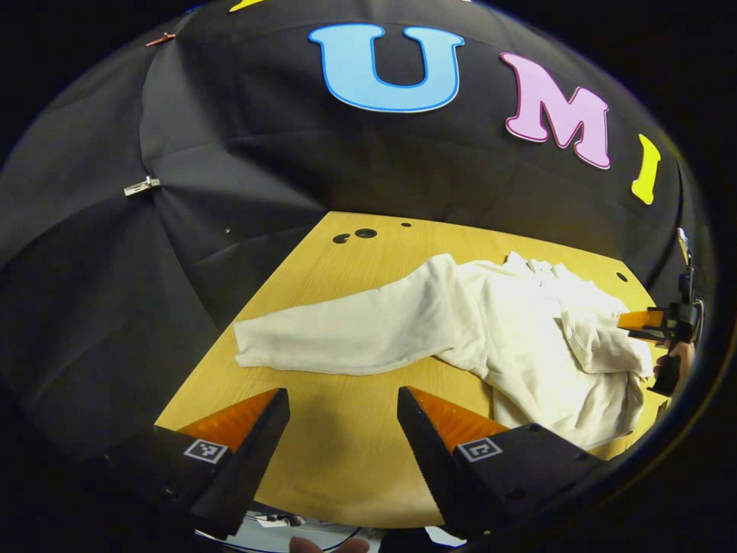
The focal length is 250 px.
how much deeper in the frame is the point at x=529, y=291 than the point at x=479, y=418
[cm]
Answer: 32
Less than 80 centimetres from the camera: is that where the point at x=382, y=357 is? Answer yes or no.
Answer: Yes.
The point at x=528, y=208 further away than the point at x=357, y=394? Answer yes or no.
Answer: Yes.
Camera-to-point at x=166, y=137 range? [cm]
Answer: 36
